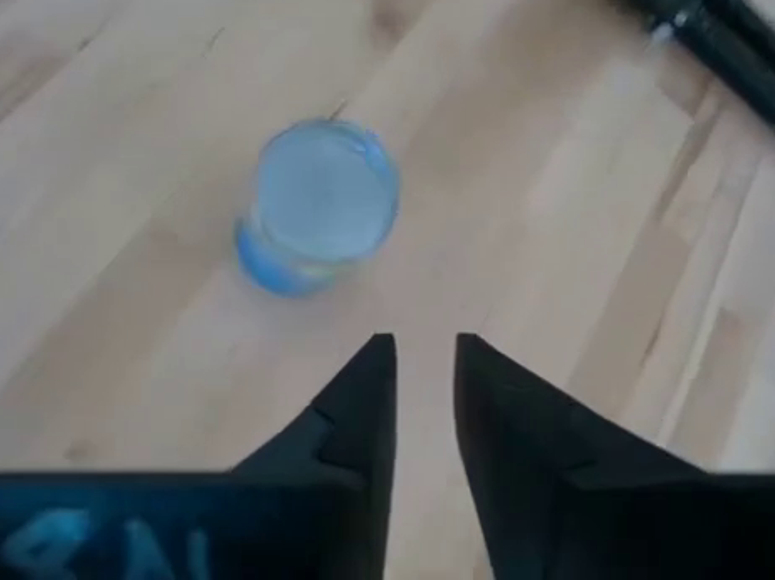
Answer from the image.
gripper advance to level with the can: 14.5 cm
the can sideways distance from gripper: left 3.3 cm
